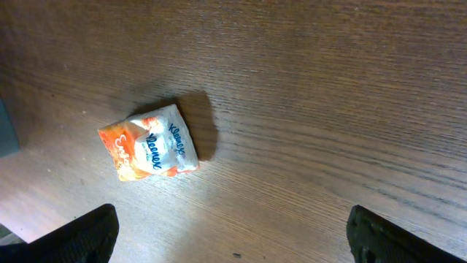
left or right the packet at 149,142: Left.
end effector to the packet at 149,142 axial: 0.077 metres.
